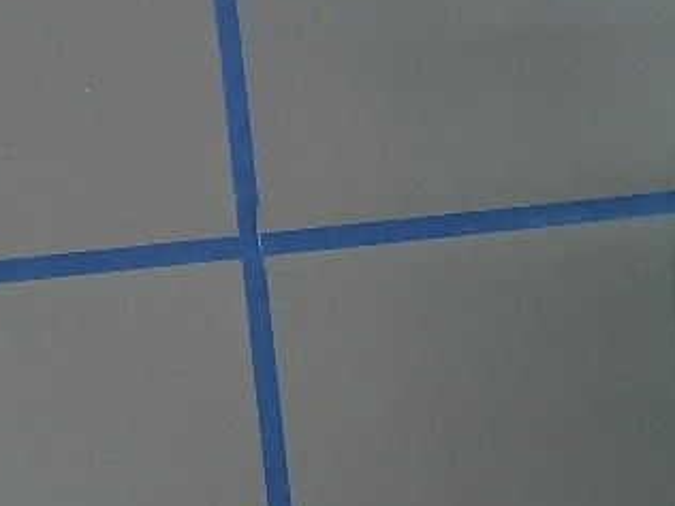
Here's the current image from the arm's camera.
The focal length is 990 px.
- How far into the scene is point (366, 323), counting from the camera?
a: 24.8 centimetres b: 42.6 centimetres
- b
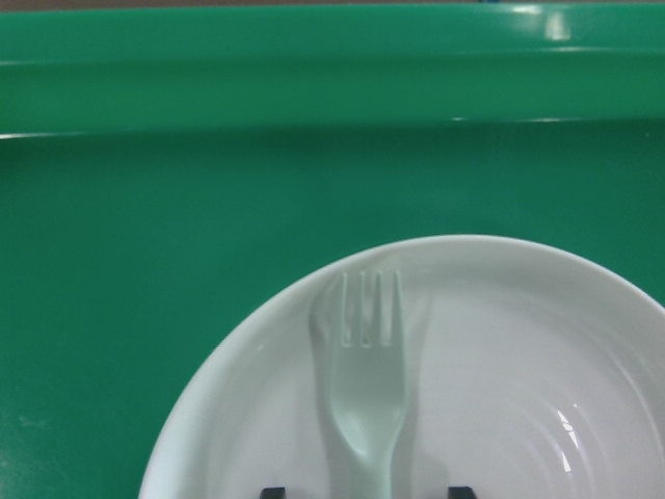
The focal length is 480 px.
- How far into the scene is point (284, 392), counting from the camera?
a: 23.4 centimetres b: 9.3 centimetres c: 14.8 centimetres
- c
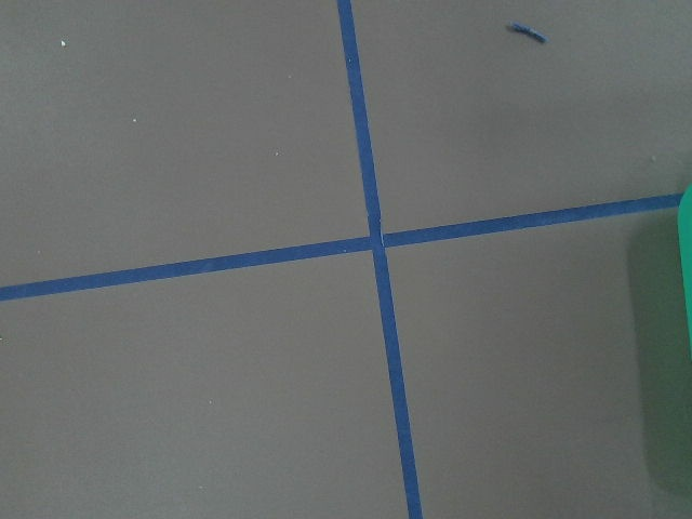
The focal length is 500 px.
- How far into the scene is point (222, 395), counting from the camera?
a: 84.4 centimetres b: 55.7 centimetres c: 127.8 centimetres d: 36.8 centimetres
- d
